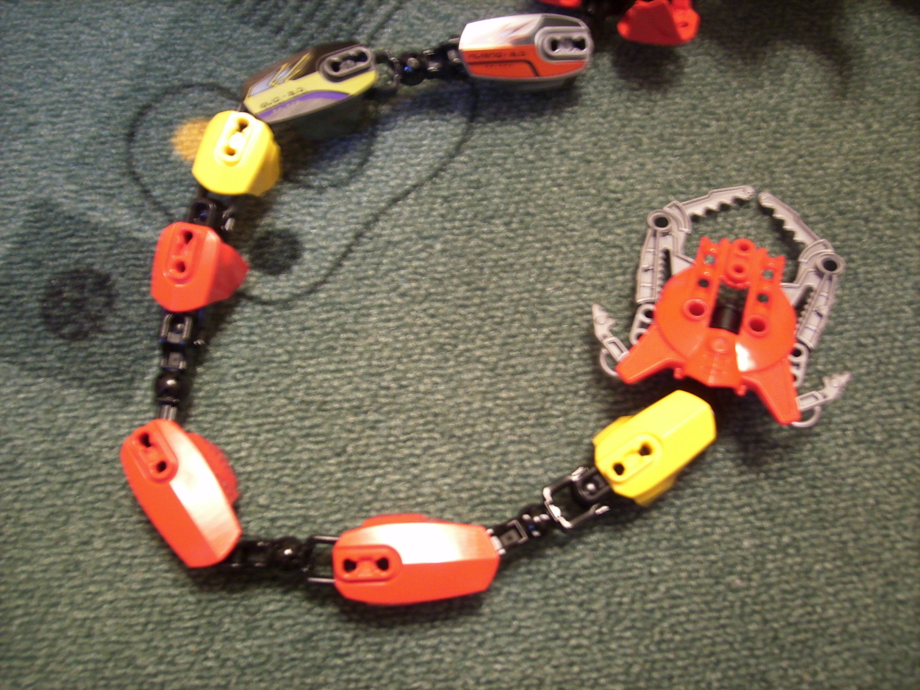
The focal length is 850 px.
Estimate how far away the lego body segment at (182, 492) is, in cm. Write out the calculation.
Edges: (144, 424), (224, 558)
True size ≈ 4.5 cm
Apparent size = √((224 − 144)² + (558 − 424)²) = 156 px
Depth = focal length × true size / apparent size = 850 × 4.5 / 156 = 24.5 cm
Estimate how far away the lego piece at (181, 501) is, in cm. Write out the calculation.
Edges: (143, 425), (229, 554)
True size ≈ 4.5 cm
Apparent size = √((229 − 143)² + (554 − 425)²) = 155 px
Depth = focal length × true size / apparent size = 850 × 4.5 / 155 = 24.7 cm
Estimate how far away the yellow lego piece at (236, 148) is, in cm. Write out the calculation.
Edges: (191, 170), (281, 170)
True size ≈ 2.7 cm
Apparent size = 281 − 191 = 90 px
Depth = focal length × true size / apparent size = 850 × 2.7 / 90 = 25.5 cm
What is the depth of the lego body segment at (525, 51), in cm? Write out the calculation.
Edges: (459, 49), (593, 49)
True size ≈ 4.6 cm
Apparent size = 593 − 459 = 134 px
Depth = focal length × true size / apparent size = 850 × 4.6 / 134 = 29.2 cm
